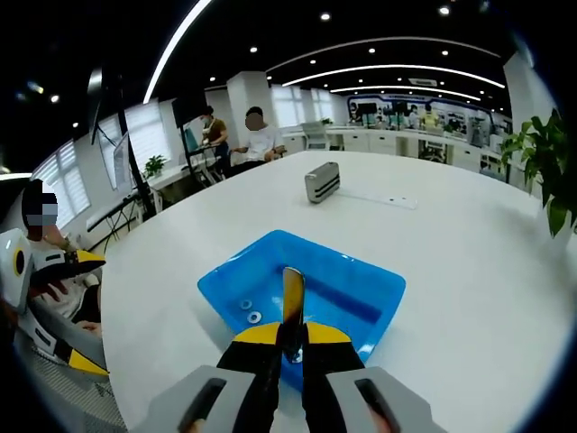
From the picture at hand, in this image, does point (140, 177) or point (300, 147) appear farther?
point (300, 147)

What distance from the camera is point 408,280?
19.7 centimetres

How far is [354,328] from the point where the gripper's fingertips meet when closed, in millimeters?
76

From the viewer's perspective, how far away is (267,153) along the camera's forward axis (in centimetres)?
201.8

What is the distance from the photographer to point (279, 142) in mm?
2060

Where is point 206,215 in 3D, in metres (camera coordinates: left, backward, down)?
(0.224, -0.472, -0.039)

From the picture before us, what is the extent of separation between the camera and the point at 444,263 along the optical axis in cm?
19.9

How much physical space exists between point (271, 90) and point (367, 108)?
2674 mm

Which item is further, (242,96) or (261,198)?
(242,96)

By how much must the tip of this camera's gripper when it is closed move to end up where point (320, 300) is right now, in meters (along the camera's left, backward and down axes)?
(-0.028, -0.072, 0.016)

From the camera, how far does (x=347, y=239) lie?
0.290 m

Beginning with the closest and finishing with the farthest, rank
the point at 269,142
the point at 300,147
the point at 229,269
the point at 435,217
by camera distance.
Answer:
the point at 229,269, the point at 435,217, the point at 269,142, the point at 300,147

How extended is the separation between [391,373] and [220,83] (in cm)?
506.7

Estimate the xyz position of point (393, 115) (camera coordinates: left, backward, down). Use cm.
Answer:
(-282.2, -400.0, -316.7)

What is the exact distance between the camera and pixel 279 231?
235 millimetres

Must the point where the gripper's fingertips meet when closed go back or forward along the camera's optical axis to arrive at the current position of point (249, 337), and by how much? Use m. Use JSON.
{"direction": "back", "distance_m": 0.047}

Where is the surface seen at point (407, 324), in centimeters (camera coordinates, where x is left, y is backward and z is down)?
(-11.7, -15.0, 9.6)

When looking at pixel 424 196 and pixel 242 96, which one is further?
pixel 242 96

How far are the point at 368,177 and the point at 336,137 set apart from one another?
2686 mm

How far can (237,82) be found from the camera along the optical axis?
115.30 inches

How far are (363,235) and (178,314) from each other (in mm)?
297

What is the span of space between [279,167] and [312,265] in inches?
26.07

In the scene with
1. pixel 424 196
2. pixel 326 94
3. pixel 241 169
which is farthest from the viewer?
pixel 326 94

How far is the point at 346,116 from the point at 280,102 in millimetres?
2559

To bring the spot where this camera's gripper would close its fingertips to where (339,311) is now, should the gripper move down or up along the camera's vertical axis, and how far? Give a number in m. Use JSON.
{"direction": "down", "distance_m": 0.024}

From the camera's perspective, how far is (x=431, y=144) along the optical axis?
3.328 metres

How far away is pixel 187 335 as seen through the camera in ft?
0.570
